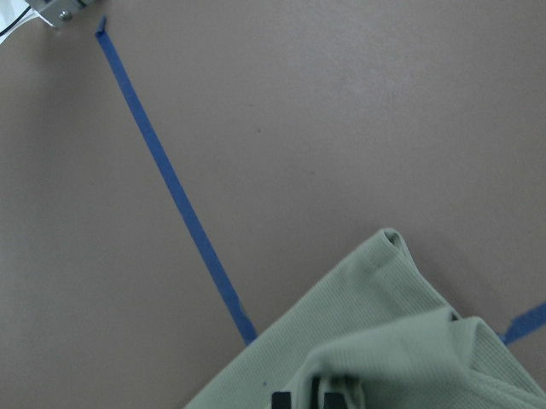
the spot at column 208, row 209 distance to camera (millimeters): 270
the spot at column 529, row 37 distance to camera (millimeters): 245
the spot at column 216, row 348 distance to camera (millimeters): 250
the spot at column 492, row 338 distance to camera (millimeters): 201
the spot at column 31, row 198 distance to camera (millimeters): 316
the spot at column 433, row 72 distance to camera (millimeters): 256
